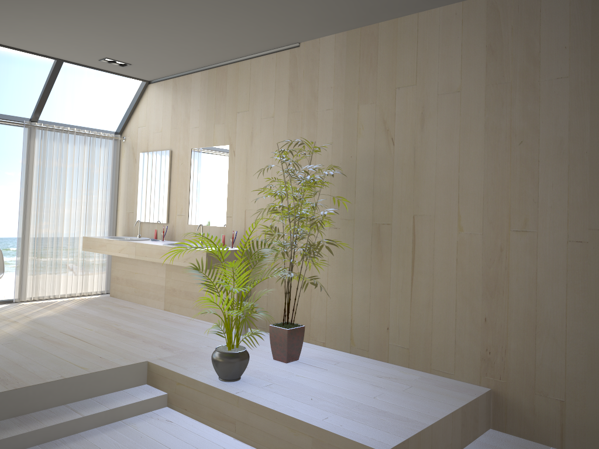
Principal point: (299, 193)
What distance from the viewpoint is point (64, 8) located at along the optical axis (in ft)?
13.9

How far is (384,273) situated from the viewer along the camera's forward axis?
413 cm

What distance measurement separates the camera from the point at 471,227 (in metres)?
3.68

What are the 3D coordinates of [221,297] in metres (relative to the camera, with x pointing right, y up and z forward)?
(-0.51, -0.68, 3.39)

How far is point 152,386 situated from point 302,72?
2965 mm

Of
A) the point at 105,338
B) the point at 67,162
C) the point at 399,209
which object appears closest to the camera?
the point at 399,209

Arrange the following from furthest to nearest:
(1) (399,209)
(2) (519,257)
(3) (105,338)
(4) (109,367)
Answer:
(3) (105,338) → (1) (399,209) → (4) (109,367) → (2) (519,257)

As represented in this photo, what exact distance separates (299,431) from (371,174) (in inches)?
83.3

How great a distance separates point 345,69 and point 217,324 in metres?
2.38

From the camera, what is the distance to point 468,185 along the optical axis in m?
3.72

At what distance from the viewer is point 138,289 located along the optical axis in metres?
6.22

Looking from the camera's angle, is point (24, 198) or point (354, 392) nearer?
point (354, 392)

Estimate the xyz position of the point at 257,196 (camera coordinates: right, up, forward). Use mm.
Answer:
(-422, -33, 5147)

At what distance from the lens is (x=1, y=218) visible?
1477cm

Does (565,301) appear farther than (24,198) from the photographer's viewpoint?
No

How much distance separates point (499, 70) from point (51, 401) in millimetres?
3733

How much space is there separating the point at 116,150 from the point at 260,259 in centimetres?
383

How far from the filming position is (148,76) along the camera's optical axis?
630 centimetres

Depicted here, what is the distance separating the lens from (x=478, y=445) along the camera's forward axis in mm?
3245

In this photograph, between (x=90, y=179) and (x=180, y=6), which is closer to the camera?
(x=180, y=6)

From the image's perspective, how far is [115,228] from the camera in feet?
22.2

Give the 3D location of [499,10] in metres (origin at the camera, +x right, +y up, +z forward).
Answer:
(1.40, 1.29, 3.64)

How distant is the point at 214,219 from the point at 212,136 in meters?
0.91
